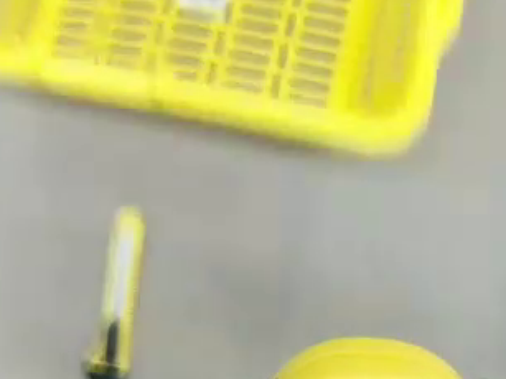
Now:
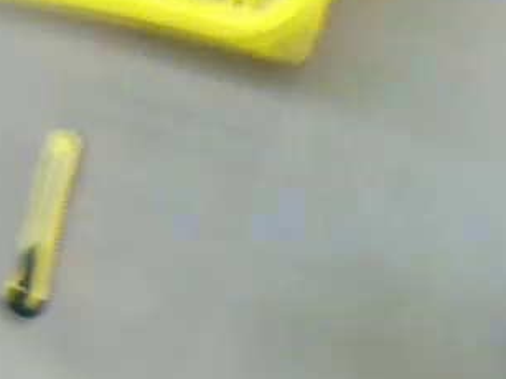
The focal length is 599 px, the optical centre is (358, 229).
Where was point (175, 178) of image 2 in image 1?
[237, 244]
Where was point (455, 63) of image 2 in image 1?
[456, 124]
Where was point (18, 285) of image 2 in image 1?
[102, 360]
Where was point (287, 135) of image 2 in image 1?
[329, 197]
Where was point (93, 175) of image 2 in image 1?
[158, 249]
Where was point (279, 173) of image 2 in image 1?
[326, 230]
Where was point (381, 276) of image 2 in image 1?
[419, 301]
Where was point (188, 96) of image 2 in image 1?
[238, 172]
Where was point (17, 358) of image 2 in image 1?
out of view
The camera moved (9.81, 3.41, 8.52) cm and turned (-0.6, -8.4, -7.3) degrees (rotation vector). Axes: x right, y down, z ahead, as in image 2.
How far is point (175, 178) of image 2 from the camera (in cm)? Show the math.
Same point in image 1: (237, 244)
Lens distortion: too large to triangulate
Depth ≈ 39.8 cm
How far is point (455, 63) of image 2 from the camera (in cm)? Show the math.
Same point in image 1: (456, 124)
Lens distortion: too large to triangulate
Depth ≈ 38.8 cm
